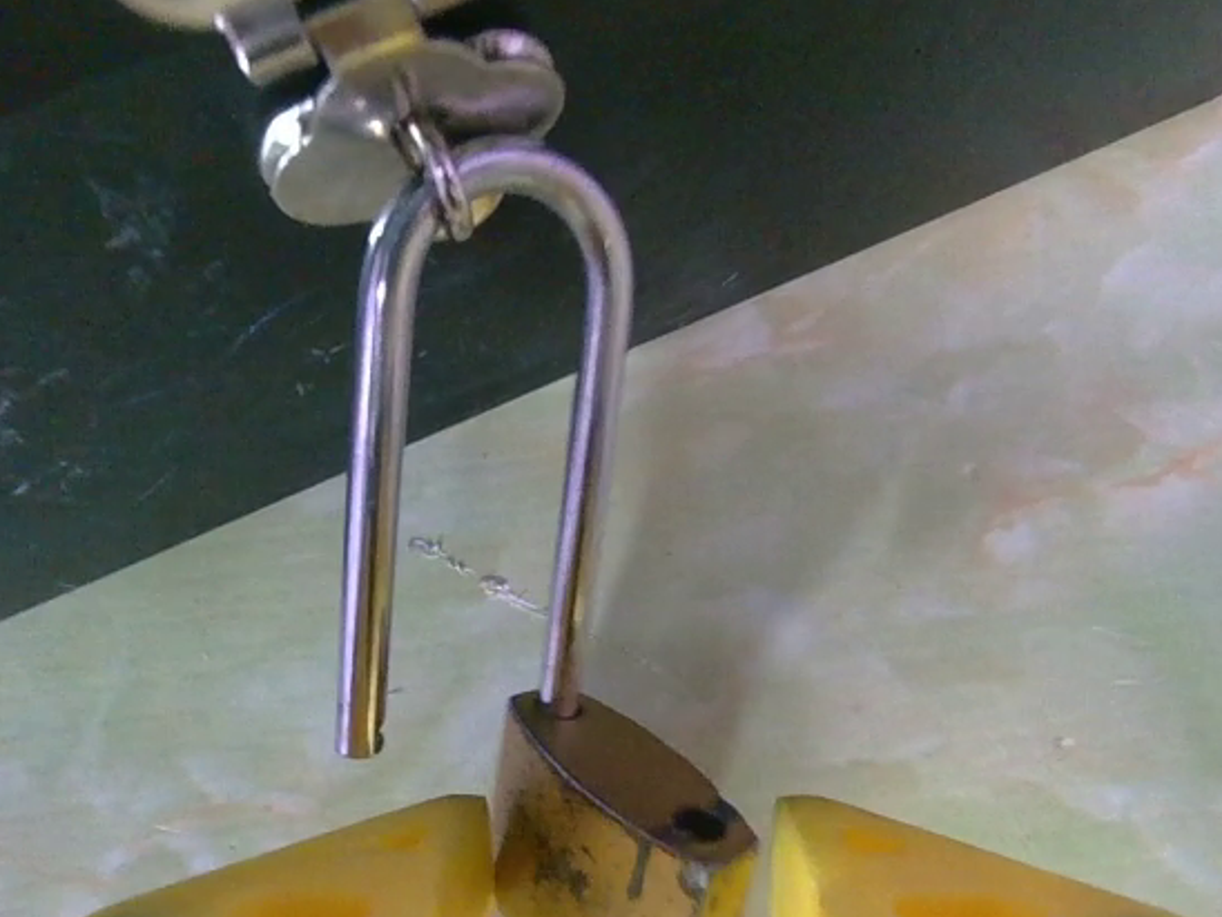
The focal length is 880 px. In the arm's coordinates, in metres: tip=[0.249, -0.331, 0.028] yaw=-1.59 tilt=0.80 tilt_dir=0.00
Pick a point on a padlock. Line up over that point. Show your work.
Padlock: at (623, 853)
Where the gripper would land: (629, 786)
Error right in the image ~ 0.000 m
Error up in the image ~ -0.005 m
Image right, in the arm's axes = (cos(yaw), sin(yaw)) = (cos(-1.59), sin(-1.59)) = (-0.019, -1.000)
Image up, in the arm's axes = (-sin(yaw), cos(yaw)) = (1.000, -0.019)
Move = error right * image right + error up * image up = 0.000 * (-0.019, -1.000) + (-0.005) * (1.000, -0.019) = (-0.005, 0.000) m
Target = tip + move = (0.249, -0.331) + (-0.005, 0.000) = (0.244, -0.331) m
Length of the move = sqrt((-0.005)**2 + 0.000**2) = 0.005 m
Lined up before moving (within 0.02 m)? 0.005 < 0.02, so yes
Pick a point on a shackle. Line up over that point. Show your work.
Shackle: at (509, 166)
Where the gripper would land: (629, 786)
Error right in the image ~ -0.008 m
Error up in the image ~ 0.044 m
Image right, in the arm's axes = (cos(yaw), sin(yaw)) = (cos(-1.59), sin(-1.59)) = (-0.019, -1.000)
Image up, in the arm's axes = (-sin(yaw), cos(yaw)) = (1.000, -0.019)
Move = error right * image right + error up * image up = -0.008 * (-0.019, -1.000) + 0.044 * (1.000, -0.019) = (0.044, 0.007) m
Target = tip + move = (0.249, -0.331) + (0.044, 0.007) = (0.293, -0.324) m
Length of the move = sqrt(0.044**2 + 0.007**2) = 0.045 m
Lined up before moving (within 0.02 m)? 0.045 >= 0.02, so no
